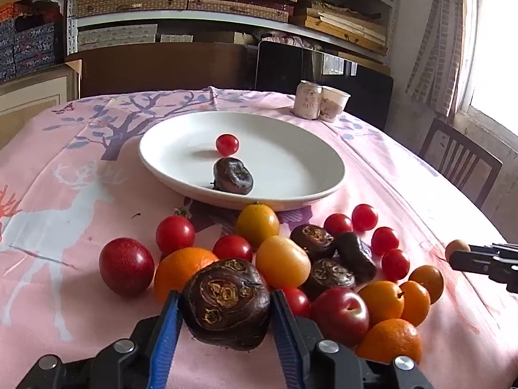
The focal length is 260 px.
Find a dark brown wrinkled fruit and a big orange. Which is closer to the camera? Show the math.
Dark brown wrinkled fruit: pixel (225, 303), depth ≈ 10.2 cm
Big orange: pixel (180, 265), depth ≈ 15.0 cm
Depths: 10.2 < 15.0
Answer: dark brown wrinkled fruit
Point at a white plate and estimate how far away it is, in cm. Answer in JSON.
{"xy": [293, 167], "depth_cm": 33.6}
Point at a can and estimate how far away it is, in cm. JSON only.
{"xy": [307, 98], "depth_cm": 54.1}
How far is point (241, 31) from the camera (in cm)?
111.2
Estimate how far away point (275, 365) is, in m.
0.145
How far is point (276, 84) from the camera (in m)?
1.155
